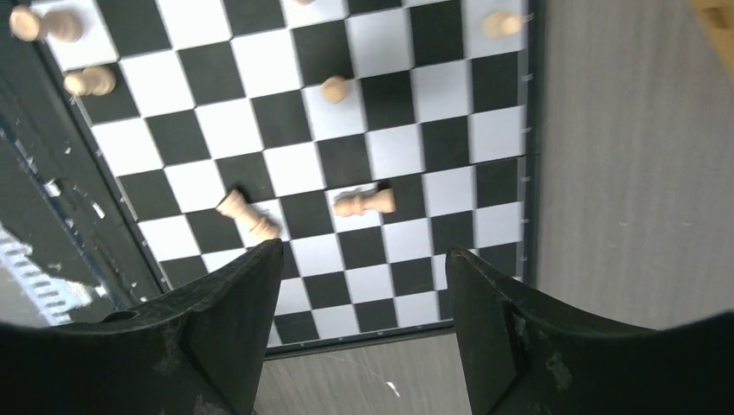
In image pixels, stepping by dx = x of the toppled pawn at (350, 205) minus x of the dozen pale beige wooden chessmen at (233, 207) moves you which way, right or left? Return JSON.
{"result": "right"}
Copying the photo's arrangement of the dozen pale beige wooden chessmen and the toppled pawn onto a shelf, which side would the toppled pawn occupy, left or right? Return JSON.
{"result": "right"}
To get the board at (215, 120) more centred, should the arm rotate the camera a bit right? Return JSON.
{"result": "no"}
